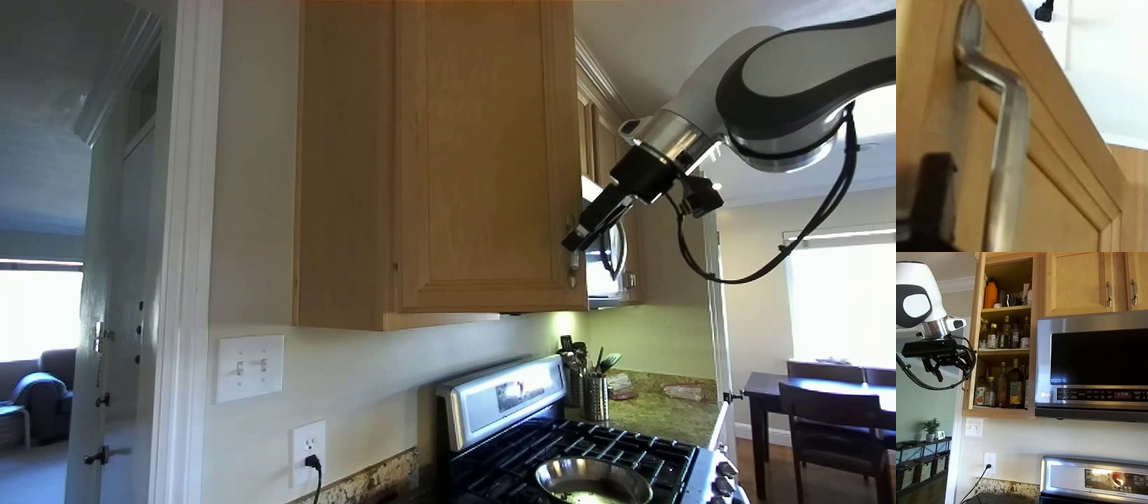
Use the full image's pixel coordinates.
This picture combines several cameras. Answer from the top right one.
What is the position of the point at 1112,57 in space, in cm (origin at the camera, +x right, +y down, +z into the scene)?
(13.7, -10.4, 91.5)

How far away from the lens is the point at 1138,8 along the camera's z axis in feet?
3.159

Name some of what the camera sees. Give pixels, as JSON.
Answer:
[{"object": "door", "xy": [1066, 224]}]

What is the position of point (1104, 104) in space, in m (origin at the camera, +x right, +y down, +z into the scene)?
(0.121, -0.032, 0.884)

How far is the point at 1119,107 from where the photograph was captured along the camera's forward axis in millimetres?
891

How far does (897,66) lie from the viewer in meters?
0.168

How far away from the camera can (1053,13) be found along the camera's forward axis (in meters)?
0.908

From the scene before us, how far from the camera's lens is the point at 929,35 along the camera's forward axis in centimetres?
18.3

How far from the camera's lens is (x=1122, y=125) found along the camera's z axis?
88.2 centimetres

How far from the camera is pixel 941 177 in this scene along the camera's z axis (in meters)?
0.142

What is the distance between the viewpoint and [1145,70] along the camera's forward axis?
3.045 feet
